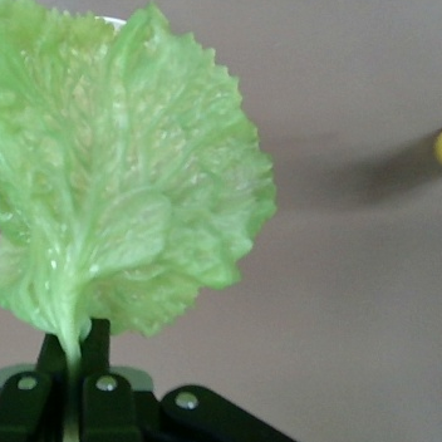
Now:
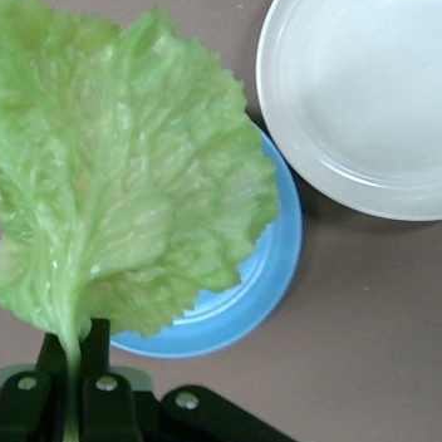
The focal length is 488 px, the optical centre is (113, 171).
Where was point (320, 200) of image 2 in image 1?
hidden
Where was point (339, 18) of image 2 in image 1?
hidden
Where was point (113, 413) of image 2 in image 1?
on the gripper
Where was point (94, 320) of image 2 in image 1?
on the gripper
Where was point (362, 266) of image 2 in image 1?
hidden
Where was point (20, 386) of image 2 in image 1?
on the gripper
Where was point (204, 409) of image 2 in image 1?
on the gripper
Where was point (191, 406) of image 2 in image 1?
on the gripper
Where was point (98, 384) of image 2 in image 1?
on the gripper
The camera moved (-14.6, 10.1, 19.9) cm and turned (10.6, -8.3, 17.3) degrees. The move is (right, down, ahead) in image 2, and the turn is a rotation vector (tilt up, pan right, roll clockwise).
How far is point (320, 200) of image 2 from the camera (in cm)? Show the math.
In image 1: hidden, so can't triangulate
Depth: about 35.1 cm
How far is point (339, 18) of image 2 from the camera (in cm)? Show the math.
In image 1: hidden, so can't triangulate
Depth: about 33.0 cm
